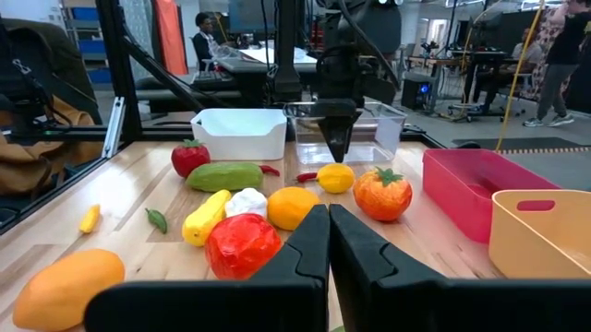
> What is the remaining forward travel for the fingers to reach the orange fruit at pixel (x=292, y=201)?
249 mm.
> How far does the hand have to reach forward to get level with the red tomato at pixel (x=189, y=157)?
384 mm.
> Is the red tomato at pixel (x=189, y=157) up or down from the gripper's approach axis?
Down.
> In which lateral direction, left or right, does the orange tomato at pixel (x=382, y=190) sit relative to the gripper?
Right.
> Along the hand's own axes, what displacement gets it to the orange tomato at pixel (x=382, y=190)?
100 mm to the right, 113 mm down, 270 mm forward.
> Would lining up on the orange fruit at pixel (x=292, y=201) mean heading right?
No.
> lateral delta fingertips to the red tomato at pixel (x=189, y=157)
199 mm to the left.
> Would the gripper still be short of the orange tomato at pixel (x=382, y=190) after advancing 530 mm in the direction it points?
No.
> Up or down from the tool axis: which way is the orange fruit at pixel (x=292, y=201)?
Down.
